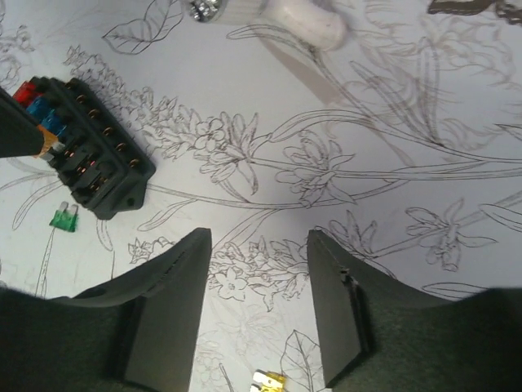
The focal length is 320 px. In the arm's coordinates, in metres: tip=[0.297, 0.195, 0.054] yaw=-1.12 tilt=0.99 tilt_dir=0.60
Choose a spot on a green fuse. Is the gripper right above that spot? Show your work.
Green fuse: pixel (66, 216)
Spot straight below the gripper: (271, 234)
Gap right in the image ≈ -0.150 m
Gap up in the image ≈ 0.012 m
Image right, in the arm's axes = (cos(yaw), sin(yaw)) = (cos(-1.12), sin(-1.12)) = (0.436, -0.900)
Image up, in the arm's axes = (-sin(yaw), cos(yaw)) = (0.900, 0.436)
Move = gap right × image right + gap up × image up = -0.150 × (0.436, -0.900) + 0.012 × (0.900, 0.436) = (-0.055, 0.140) m
New position = tip + move = (0.297, 0.195) + (-0.055, 0.140) = (0.242, 0.335) m
Distance to move = √((-0.055)² + 0.140²) = 0.150 m
Lined up (within 0.02 m)? 0.150 ≥ 0.02, so no
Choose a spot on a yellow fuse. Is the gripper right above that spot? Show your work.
Yellow fuse: pixel (263, 377)
Spot straight below the gripper: (271, 234)
Gap right in the image ≈ -0.006 m
Gap up in the image ≈ -0.085 m
Image right, in the arm's axes = (cos(yaw), sin(yaw)) = (cos(-1.12), sin(-1.12)) = (0.436, -0.900)
Image up, in the arm's axes = (-sin(yaw), cos(yaw)) = (0.900, 0.436)
Move = gap right × image right + gap up × image up = -0.006 × (0.436, -0.900) + (-0.085) × (0.900, 0.436) = (-0.079, -0.032) m
New position = tip + move = (0.297, 0.195) + (-0.079, -0.032) = (0.218, 0.163) m
Distance to move = √((-0.079)² + (-0.032)²) = 0.085 m
Lined up (within 0.02 m)? 0.085 ≥ 0.02, so no
